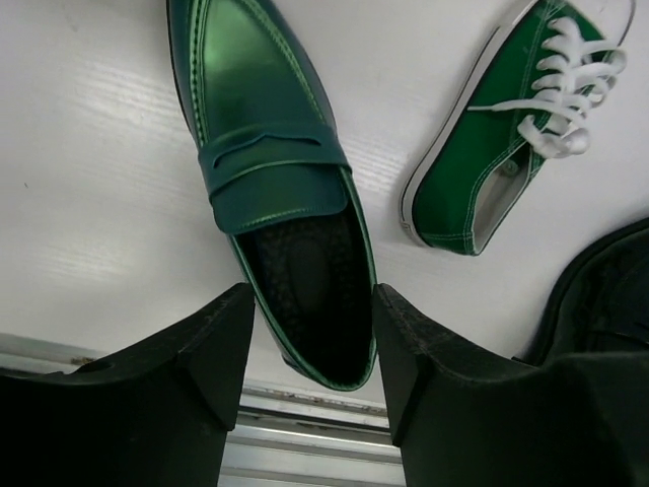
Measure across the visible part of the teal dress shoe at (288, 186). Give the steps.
Actual size ≈ 8.8 cm
Edge pixels: (213, 209), (350, 168)
Size in the image = sqrt((350 - 213)^2 + (209 - 168)^2) = 143 px
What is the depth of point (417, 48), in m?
0.316
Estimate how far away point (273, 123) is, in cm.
23.3
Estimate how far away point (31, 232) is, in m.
0.275
